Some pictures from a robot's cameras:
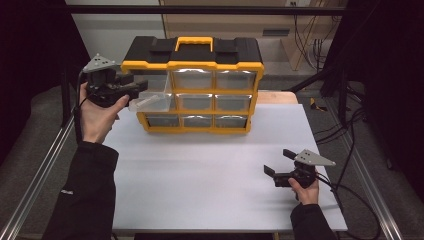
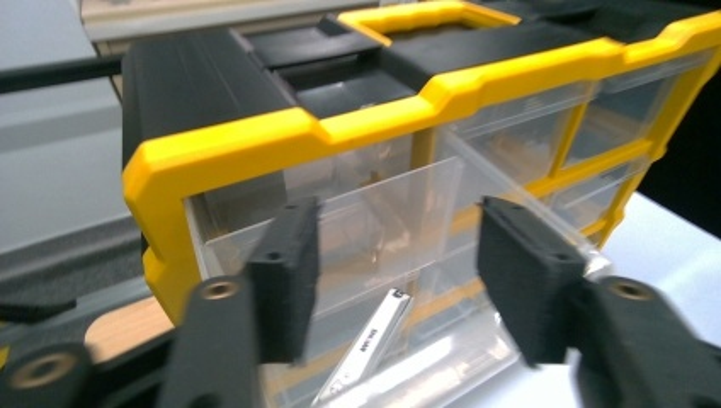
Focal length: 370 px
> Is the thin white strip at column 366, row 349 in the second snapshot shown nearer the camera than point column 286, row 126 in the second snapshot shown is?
no
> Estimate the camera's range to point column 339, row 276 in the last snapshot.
17.3 cm
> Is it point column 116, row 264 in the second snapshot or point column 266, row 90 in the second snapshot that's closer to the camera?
point column 266, row 90 in the second snapshot
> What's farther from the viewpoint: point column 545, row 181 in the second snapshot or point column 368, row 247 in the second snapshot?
point column 545, row 181 in the second snapshot
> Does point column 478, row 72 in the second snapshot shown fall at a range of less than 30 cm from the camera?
yes
